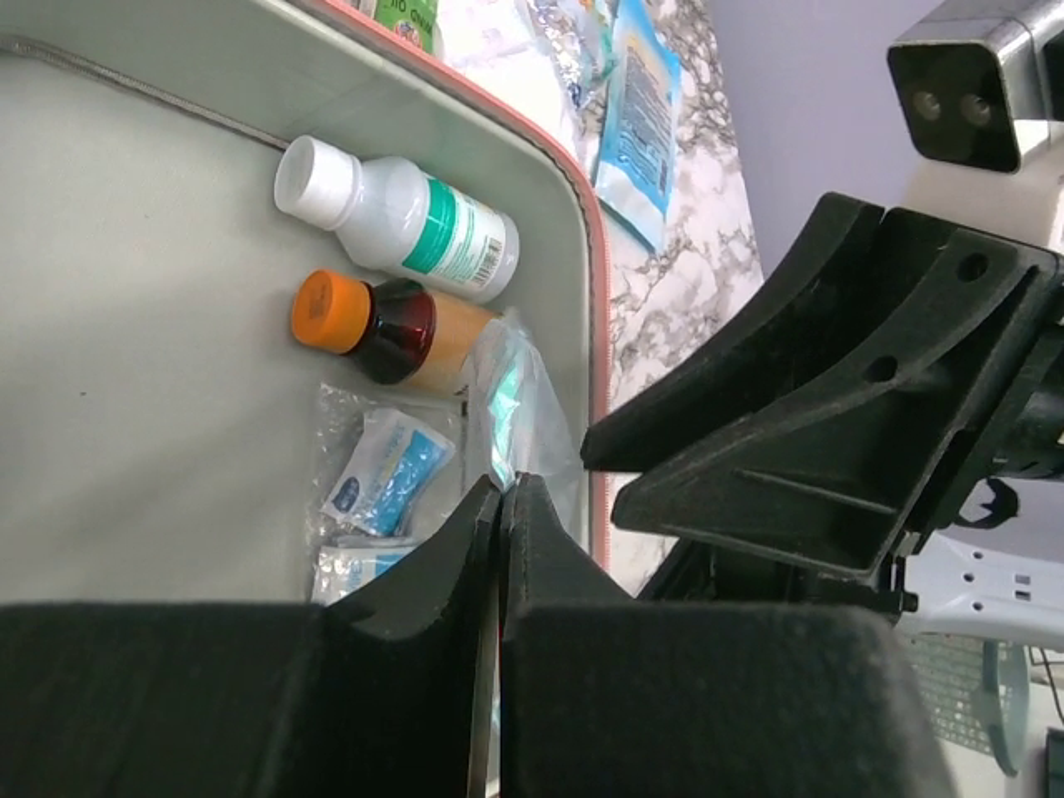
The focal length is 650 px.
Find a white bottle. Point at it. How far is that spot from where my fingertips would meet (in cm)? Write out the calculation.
Where the fingertips would meet: pixel (506, 489), depth ≈ 14.9 cm
White bottle: pixel (401, 223), depth ≈ 24.7 cm
Ahead = object depth - fingertip depth = 24.7 - 14.9 = 9.8 cm
Right of the fingertips ≈ -4.5 cm
Down from the fingertips ≈ -8.8 cm
Total distance = √(ahead² + right² + down²) = √(9.8² + (-4.5)² + (-8.8)²) = 13.9 cm
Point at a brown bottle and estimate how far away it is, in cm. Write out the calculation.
Position in the image: (408, 333)
Edge pixels: (367, 375), (405, 279)
Span in the image = √((405 - 367)² + (375 - 279)²) = 103 px
True span ≈ 4.1 cm
Depth = focal length · true span / span in the image = 650 · 4.1 / 103 = 25.9 cm
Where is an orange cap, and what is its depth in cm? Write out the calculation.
Position in the image: (330, 308)
Edge pixels: (321, 348), (341, 275)
Span in the image = √((341 - 321)² + (348 - 275)²) = 76 px
True span ≈ 2.8 cm
Depth = focal length · true span / span in the image = 650 · 2.8 / 76 = 23.9 cm
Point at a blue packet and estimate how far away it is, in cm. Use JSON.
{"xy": [637, 157], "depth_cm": 45.7}
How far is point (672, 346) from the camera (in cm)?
51.7
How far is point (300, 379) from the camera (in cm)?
25.4
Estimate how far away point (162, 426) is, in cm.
21.5
